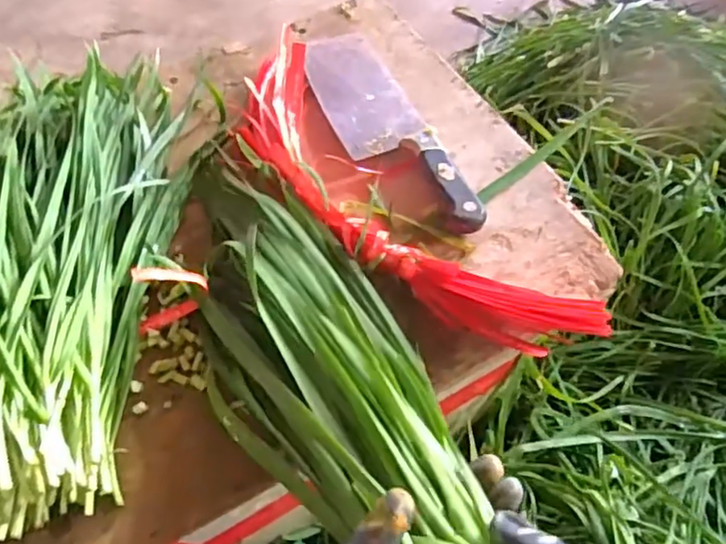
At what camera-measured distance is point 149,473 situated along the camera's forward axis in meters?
0.42

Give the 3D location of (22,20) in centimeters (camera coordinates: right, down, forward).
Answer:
(-73.1, -54.3, 136.6)

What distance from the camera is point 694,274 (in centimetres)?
70.7

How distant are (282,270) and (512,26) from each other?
38.34 inches

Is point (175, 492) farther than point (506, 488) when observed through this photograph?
Yes

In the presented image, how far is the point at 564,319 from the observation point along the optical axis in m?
0.42

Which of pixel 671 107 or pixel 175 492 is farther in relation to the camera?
pixel 671 107

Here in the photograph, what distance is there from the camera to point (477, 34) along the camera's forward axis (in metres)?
1.21

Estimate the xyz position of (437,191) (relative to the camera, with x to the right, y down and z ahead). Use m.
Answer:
(0.061, -0.066, 0.506)

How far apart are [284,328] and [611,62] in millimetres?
684

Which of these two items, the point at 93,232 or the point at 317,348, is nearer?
the point at 317,348

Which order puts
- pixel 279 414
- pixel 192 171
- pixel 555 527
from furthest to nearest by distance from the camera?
pixel 555 527 → pixel 192 171 → pixel 279 414

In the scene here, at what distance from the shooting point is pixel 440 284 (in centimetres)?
44.9

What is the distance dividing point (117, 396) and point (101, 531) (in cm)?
8.5

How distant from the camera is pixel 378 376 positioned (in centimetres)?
37.3

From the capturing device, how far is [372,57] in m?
0.62

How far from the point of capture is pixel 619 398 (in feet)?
2.30

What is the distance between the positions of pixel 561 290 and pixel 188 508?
299 mm

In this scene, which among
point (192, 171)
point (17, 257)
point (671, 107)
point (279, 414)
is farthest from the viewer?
point (671, 107)

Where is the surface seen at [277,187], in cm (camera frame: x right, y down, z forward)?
(-6.6, -6.6, 48.9)

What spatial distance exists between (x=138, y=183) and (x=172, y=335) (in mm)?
141

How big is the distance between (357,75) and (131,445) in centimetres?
38.2

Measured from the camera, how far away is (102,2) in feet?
4.48
